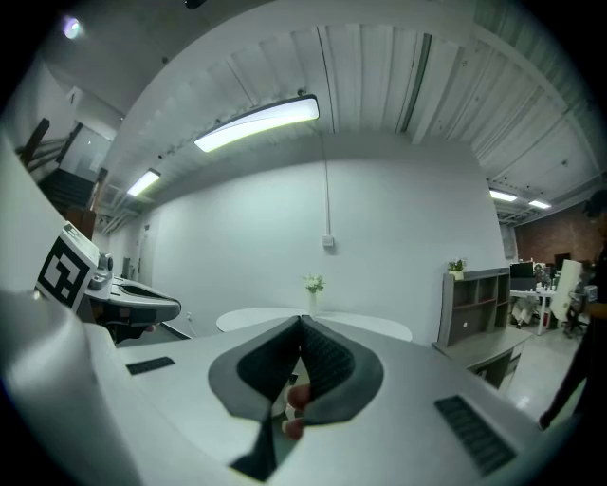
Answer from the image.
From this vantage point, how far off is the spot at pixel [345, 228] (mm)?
Approx. 1105 mm.

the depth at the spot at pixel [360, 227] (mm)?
Approx. 1076 mm.

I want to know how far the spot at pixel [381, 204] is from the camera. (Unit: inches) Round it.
Approx. 42 in.

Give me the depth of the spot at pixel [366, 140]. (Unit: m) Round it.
Approx. 1.16 m.

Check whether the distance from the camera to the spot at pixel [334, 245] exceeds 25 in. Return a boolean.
True

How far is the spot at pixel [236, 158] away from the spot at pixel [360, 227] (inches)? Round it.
Approx. 64 in.

